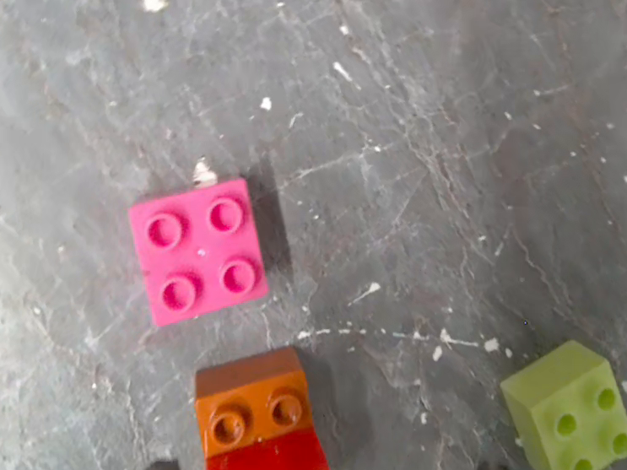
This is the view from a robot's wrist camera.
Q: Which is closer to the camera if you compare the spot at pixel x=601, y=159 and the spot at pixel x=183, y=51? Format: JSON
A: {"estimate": "spot at pixel x=183, y=51"}
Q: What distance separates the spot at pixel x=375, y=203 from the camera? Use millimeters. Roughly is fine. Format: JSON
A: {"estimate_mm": 186}
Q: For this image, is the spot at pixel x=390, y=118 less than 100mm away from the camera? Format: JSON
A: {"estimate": false}
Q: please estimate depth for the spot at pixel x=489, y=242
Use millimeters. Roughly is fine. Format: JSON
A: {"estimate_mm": 196}
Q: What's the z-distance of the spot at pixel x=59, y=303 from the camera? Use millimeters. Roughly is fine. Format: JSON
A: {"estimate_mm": 173}
